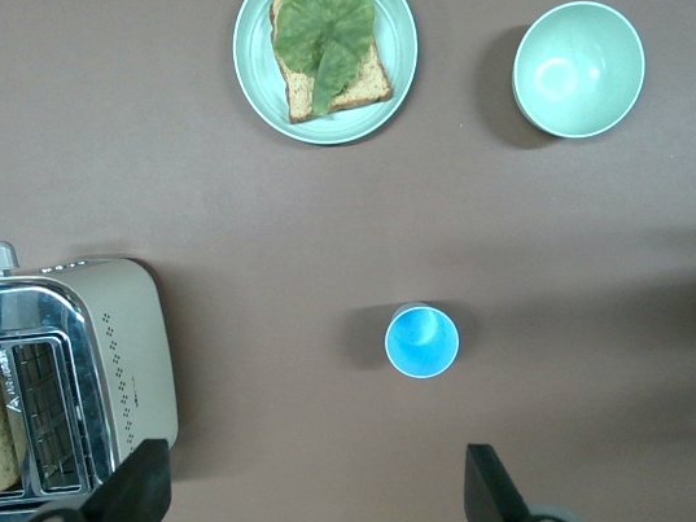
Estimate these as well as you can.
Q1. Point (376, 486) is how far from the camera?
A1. About 629 millimeters from the camera.

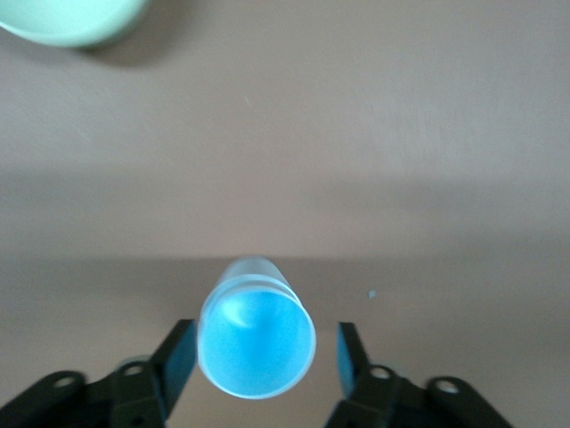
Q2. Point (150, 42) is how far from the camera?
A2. About 286 millimeters from the camera.

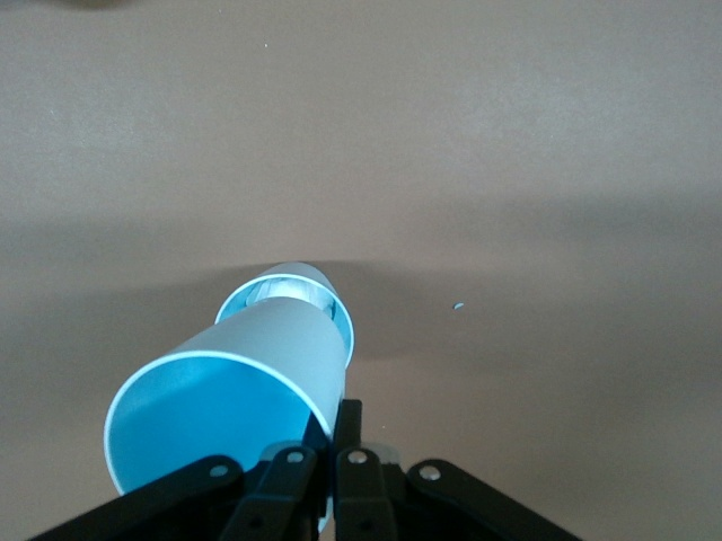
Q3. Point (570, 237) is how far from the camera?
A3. About 321 millimeters from the camera.

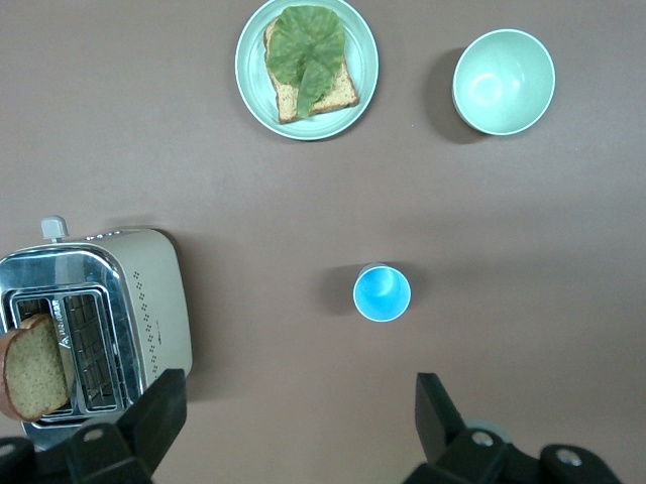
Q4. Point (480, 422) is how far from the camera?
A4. About 645 millimeters from the camera.

